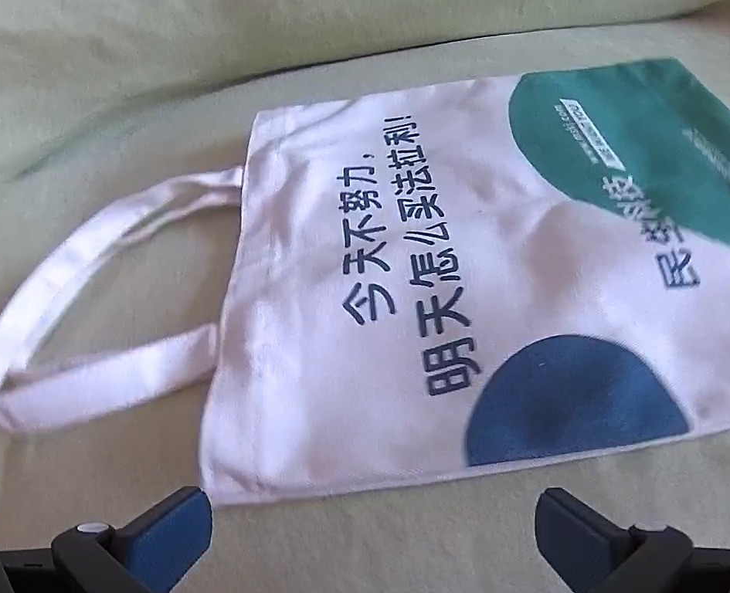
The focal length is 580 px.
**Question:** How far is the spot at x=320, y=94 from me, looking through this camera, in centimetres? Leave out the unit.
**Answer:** 52.3

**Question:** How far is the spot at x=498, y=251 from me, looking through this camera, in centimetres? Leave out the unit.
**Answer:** 30.5

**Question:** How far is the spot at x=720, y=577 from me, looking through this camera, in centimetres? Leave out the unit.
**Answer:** 7.5

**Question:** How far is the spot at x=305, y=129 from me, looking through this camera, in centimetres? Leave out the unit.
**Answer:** 43.0

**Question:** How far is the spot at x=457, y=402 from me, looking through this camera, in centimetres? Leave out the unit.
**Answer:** 24.9

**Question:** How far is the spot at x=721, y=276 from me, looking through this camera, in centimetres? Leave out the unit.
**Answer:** 26.5

